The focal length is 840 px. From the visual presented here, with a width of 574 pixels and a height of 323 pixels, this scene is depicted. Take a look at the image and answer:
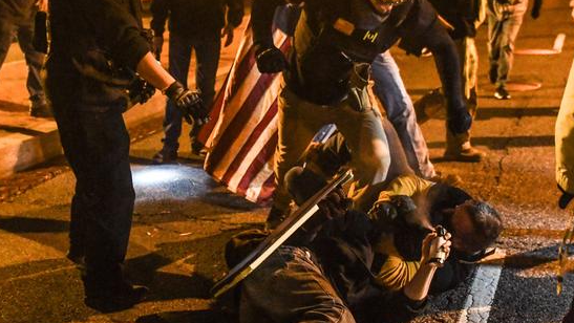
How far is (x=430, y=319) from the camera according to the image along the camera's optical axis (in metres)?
4.02

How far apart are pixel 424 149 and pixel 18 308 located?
9.22 ft

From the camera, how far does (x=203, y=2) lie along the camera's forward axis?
20.9 ft

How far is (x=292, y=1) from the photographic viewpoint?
4195 millimetres

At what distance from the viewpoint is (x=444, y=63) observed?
4.47 metres

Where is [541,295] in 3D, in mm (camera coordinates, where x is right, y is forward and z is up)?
(1289, 4252, -676)

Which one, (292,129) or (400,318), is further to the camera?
(292,129)

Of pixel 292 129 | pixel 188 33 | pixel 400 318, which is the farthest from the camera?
pixel 188 33

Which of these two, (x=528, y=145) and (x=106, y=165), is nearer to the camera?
(x=106, y=165)

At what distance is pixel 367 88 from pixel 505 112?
4156mm

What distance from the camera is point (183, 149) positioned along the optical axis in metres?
6.95

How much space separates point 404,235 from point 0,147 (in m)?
3.60

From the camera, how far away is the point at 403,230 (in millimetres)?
3746

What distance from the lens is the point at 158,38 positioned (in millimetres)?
5845

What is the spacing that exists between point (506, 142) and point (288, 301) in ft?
14.0

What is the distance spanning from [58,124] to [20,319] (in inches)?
36.5

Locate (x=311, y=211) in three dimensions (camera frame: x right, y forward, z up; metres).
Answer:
(0.10, 3.48, -0.21)

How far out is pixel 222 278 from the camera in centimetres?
364

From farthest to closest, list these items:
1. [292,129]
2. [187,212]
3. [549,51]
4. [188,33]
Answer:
[549,51] → [188,33] → [187,212] → [292,129]

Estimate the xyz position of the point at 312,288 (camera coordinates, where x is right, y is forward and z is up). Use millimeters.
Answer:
(102, 3398, -515)

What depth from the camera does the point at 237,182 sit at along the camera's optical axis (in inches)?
217

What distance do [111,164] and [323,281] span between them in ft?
3.83

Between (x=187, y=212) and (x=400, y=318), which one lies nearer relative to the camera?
(x=400, y=318)
